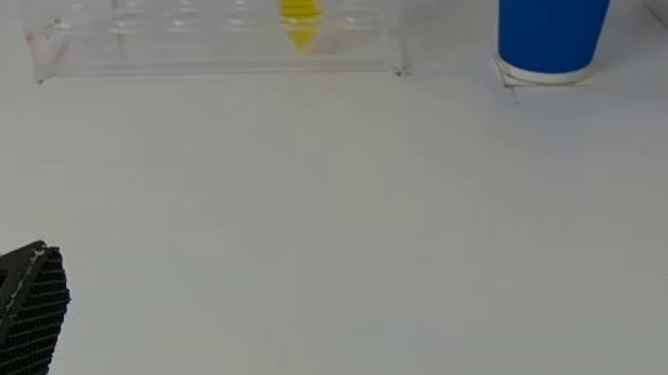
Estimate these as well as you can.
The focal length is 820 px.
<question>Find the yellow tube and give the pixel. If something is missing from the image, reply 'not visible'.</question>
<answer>(x=300, y=3)</answer>
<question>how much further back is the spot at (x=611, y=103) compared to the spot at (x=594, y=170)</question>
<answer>2.7 inches</answer>
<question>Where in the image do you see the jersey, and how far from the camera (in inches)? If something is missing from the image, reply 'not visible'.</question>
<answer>not visible</answer>
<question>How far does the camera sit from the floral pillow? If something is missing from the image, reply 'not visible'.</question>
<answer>not visible</answer>
